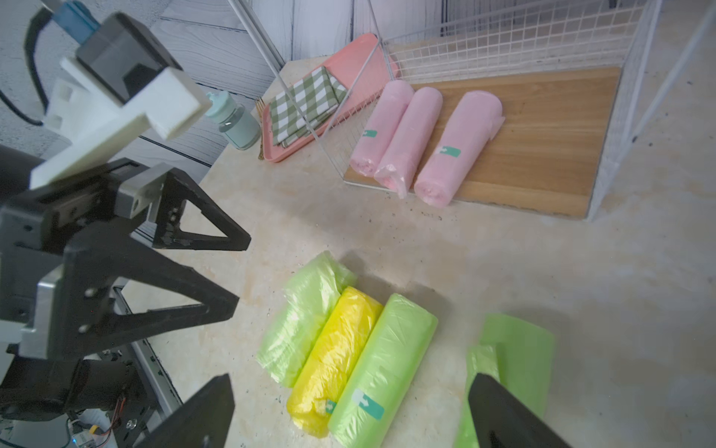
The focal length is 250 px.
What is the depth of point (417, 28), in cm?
49.5
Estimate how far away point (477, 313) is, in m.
0.24
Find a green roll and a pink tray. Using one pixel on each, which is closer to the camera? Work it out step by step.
Green roll: pixel (399, 341), depth ≈ 22.3 cm
Pink tray: pixel (344, 64), depth ≈ 54.2 cm
Compare the depths: 22.3 < 54.2
Closer to the camera: green roll
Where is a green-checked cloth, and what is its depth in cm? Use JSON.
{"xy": [319, 92], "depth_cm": 52.0}
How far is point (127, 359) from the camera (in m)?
0.42
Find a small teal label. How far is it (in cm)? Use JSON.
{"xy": [366, 403], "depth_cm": 21.0}
